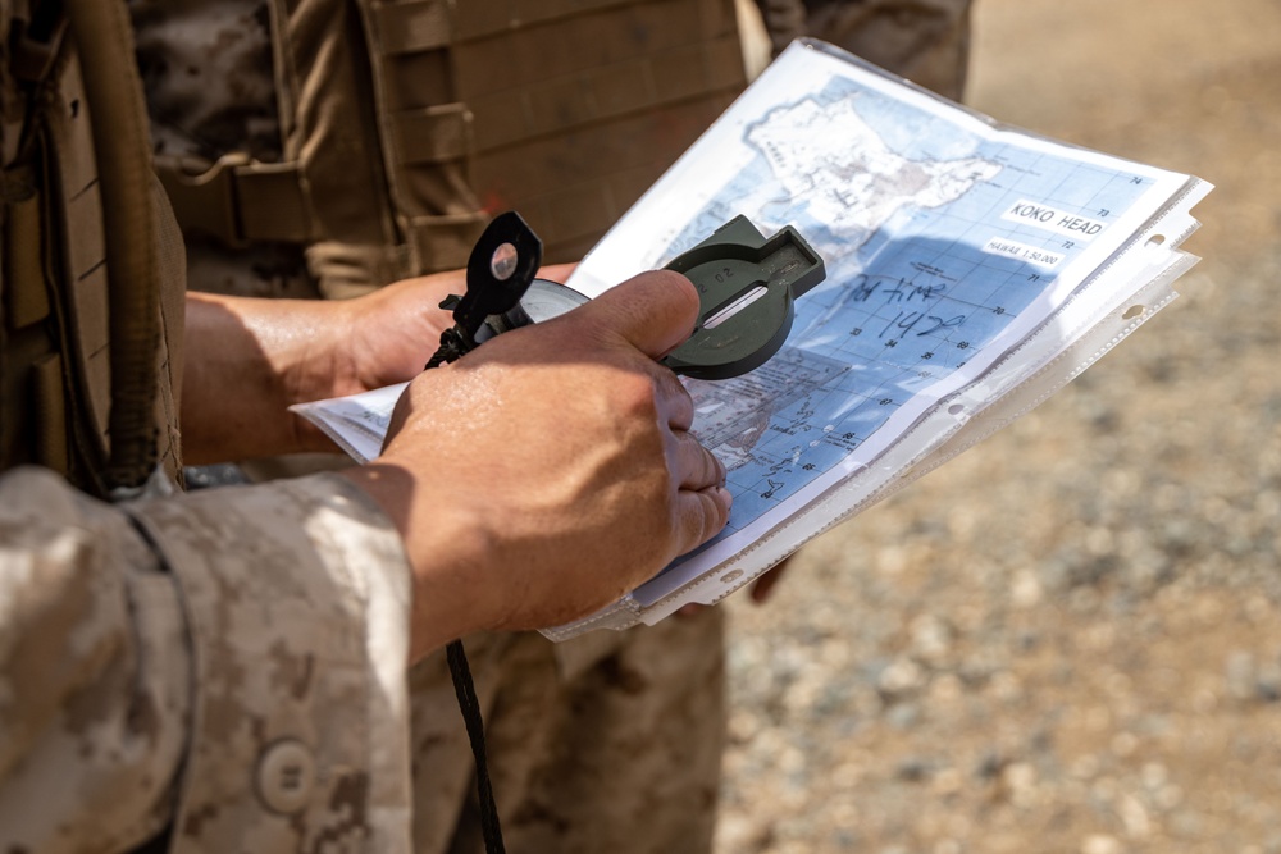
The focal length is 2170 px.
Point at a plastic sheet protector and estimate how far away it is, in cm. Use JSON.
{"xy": [894, 297], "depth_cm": 79.0}
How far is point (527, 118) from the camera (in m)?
1.000
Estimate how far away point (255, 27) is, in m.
0.967
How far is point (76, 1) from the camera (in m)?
0.626
